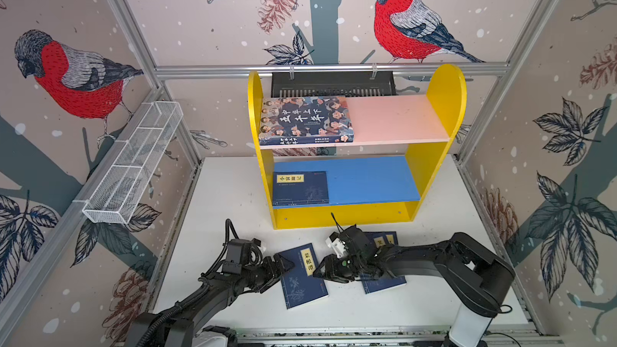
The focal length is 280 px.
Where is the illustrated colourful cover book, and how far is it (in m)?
(285, 120), 0.716 m
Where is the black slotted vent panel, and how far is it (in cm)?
(283, 84), 93.1 cm
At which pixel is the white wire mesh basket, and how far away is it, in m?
(133, 158), 0.803 m
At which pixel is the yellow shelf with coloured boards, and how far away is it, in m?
(379, 180), 0.964 m
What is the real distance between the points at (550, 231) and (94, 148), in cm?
125.8
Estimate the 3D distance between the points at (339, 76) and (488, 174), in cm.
70.5
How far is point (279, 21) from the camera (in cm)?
85.9
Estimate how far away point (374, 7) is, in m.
0.834
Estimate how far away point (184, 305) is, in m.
0.490
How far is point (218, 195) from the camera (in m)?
1.124
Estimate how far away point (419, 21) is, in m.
0.859
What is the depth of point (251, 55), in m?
0.925
